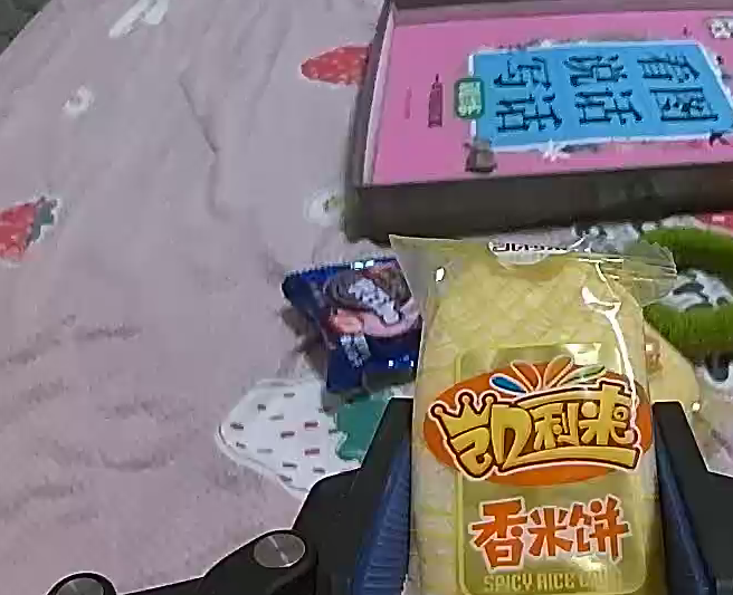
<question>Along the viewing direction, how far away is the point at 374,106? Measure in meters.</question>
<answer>about 0.419 m</answer>
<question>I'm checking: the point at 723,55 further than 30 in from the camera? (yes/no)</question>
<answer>no</answer>
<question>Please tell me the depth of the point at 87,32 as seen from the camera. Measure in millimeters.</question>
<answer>about 595 mm</answer>
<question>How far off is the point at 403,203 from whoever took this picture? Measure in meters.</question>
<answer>about 0.351 m</answer>
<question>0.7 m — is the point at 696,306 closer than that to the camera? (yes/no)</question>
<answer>yes</answer>
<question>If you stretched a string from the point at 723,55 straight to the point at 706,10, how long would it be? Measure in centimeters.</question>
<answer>about 6.5 cm</answer>
